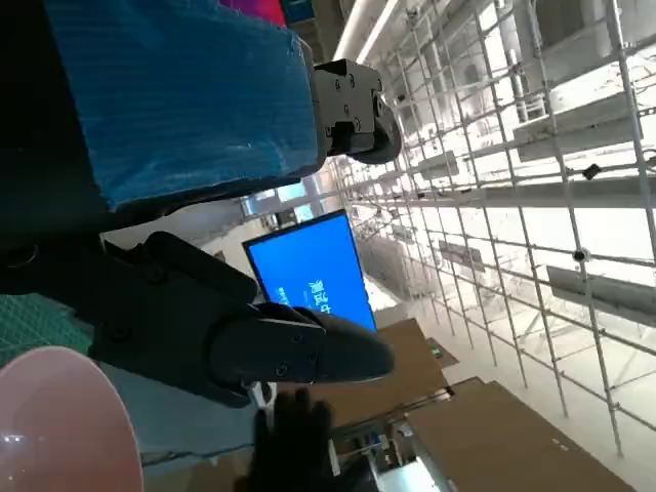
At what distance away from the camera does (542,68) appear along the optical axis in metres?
3.047

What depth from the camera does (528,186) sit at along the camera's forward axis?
3.623 meters

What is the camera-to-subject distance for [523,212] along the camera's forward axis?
3874 mm

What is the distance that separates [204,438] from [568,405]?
12.338ft

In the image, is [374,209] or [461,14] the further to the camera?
[374,209]

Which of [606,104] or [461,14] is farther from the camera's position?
[461,14]

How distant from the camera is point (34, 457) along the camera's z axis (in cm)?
28.7

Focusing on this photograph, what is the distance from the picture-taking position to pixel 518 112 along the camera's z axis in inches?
137.65

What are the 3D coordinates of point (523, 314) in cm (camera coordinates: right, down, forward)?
(216.3, 72.1, 439.9)

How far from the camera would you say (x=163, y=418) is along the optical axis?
1.063 metres

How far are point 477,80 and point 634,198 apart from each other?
1.962m

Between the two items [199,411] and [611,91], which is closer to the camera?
[199,411]

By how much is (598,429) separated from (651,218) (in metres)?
1.906

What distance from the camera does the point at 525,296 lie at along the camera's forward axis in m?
4.281

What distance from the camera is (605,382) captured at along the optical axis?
337.1 centimetres

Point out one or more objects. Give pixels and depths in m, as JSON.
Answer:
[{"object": "blue screen", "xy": [309, 269], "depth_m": 1.341}]

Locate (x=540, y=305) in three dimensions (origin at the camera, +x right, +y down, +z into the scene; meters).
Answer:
(2.161, 0.579, 4.033)

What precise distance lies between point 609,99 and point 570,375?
2521mm
